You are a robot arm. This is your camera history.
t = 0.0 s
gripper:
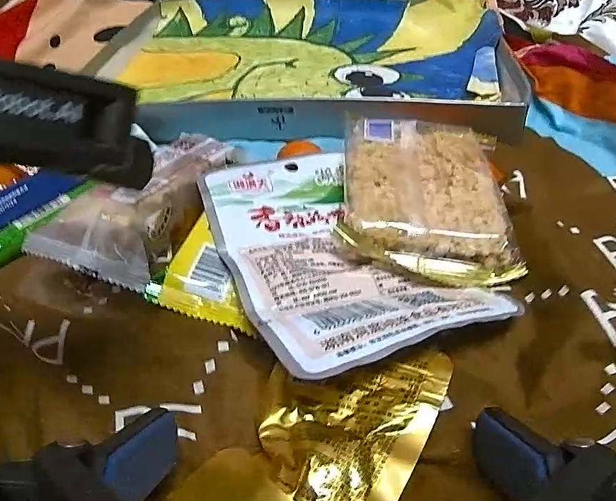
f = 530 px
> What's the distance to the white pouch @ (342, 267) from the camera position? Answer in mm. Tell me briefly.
221 mm, roughly.
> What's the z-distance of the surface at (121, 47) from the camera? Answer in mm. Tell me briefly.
Looks like 473 mm.
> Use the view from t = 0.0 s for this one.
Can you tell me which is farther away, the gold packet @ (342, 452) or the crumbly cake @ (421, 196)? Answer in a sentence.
I'd go with the crumbly cake.
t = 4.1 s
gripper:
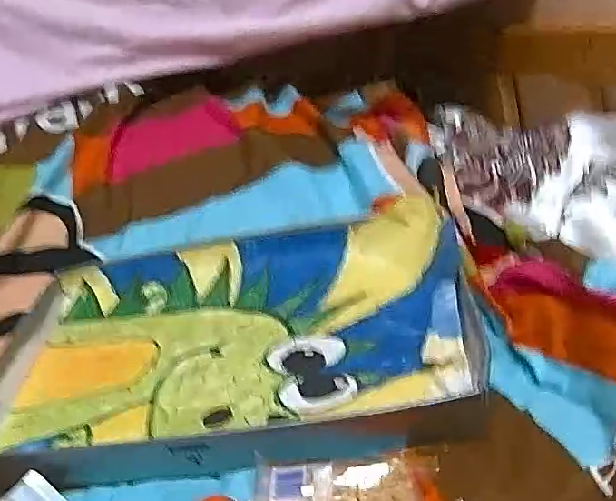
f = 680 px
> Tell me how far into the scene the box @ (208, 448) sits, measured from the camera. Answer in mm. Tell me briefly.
Depth: 363 mm.
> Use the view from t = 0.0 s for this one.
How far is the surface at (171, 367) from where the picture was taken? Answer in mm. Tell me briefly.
Somewhere near 191 mm.
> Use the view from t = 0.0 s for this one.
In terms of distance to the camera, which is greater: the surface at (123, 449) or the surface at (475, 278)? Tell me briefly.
The surface at (475, 278), by depth.
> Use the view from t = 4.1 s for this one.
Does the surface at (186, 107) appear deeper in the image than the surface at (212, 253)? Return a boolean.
True
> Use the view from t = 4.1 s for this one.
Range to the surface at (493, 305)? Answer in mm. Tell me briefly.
Somewhere near 439 mm.
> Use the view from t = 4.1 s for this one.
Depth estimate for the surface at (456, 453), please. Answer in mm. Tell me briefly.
Estimated at 329 mm.
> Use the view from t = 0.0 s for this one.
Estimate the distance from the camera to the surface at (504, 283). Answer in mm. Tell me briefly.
219 mm or so.
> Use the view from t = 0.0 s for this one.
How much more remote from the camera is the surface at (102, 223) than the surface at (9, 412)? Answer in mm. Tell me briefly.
65 mm more distance.
